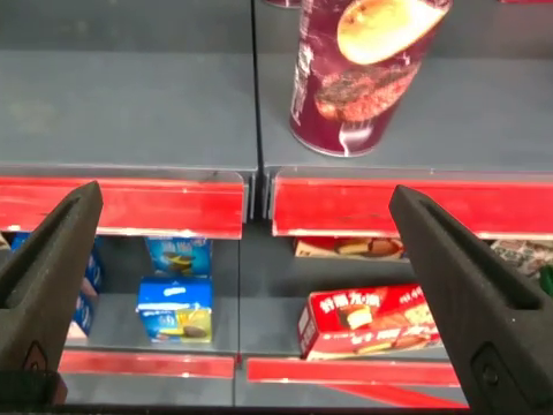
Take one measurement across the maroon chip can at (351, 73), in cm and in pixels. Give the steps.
Physical size ≈ 6.7 cm
Edges: (295, 68), (413, 80)
Apparent size = √((413 - 295)² + (80 - 68)²) = 119 px
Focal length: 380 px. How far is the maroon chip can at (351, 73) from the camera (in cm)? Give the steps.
Depth = focal length · physical size / apparent size = 380 · 6.7 / 119 = 21.4 cm
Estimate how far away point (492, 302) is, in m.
0.078
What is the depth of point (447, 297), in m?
0.094
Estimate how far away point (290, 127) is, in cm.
27.2
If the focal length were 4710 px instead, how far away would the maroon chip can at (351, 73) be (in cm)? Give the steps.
Depth = focal length · physical size / apparent size = 4710 · 6.7 / 119 = 265.2 cm
